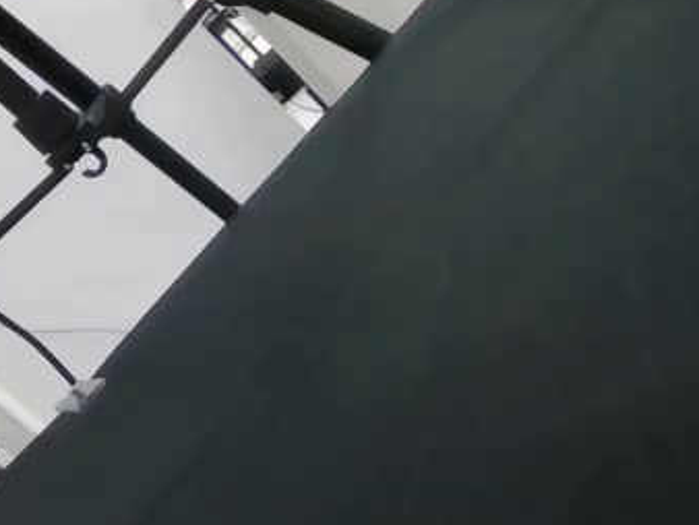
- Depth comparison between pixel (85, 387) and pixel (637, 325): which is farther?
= pixel (85, 387)
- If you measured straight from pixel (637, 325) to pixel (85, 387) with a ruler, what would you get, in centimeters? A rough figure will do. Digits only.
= 39
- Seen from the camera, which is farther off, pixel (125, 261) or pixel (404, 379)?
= pixel (125, 261)
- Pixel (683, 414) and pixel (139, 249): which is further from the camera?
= pixel (139, 249)
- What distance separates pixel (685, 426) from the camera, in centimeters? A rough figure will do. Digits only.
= 20
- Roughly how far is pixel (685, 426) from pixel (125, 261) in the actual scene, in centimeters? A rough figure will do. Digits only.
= 234
